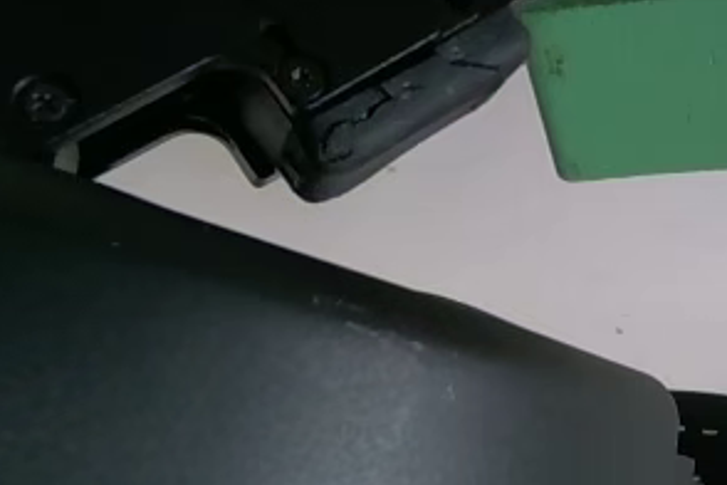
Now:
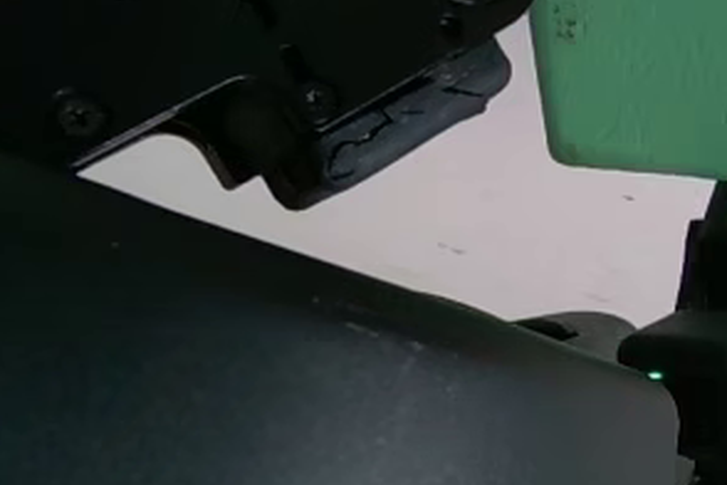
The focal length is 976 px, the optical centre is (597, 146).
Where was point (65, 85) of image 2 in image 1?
on the gripper
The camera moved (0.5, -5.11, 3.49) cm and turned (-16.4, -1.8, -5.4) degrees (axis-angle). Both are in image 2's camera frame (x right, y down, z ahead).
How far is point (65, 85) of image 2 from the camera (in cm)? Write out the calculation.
Match in image 1: it moves with the camera, so can't triangulate
Estimated depth ≈ 7.3 cm
